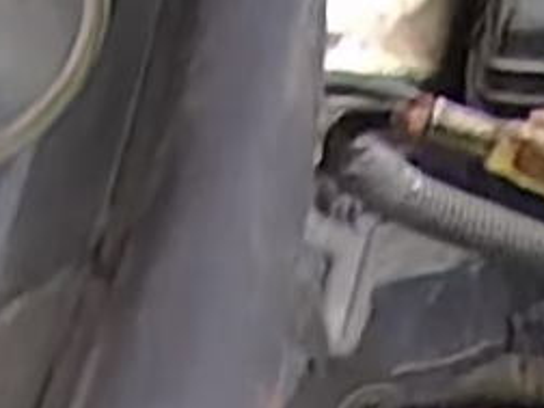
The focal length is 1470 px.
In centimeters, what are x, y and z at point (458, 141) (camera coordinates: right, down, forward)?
(4.5, -1.5, 35.0)

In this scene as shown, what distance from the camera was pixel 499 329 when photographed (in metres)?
0.463

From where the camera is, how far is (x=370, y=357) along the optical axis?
45.6cm

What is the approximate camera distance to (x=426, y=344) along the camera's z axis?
459 mm

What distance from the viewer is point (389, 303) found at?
17.48 inches

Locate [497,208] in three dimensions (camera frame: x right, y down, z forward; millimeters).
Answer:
(62, 1, 404)

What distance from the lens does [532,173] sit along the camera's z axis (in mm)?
349

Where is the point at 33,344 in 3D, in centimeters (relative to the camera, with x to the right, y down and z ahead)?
(-2.5, 1.4, 15.7)

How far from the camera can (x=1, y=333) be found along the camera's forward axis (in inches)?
6.42

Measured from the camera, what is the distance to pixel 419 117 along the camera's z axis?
0.345 meters

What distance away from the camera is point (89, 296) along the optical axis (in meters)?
0.158

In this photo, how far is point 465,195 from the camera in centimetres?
40.5
